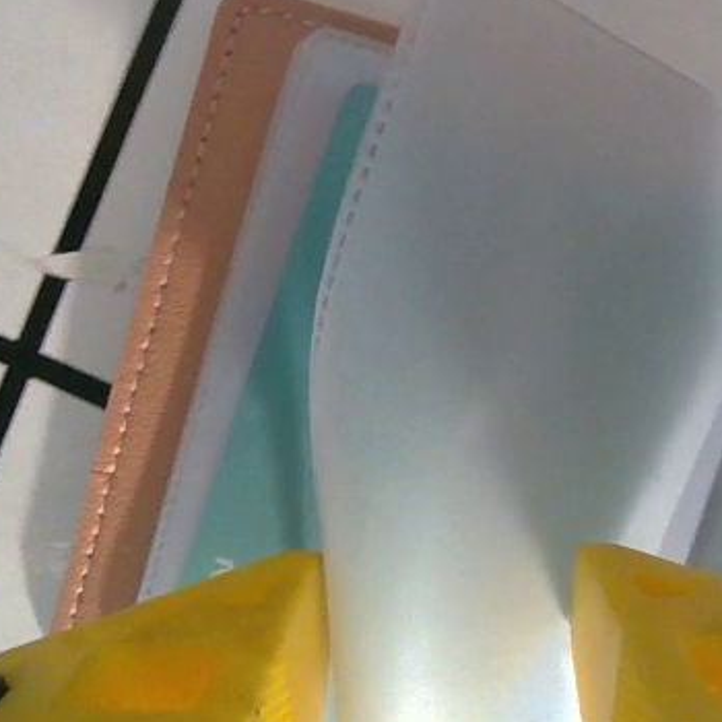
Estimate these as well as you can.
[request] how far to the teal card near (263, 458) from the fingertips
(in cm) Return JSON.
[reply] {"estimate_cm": 3.5}
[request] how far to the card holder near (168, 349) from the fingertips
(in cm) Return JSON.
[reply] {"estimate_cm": 5.2}
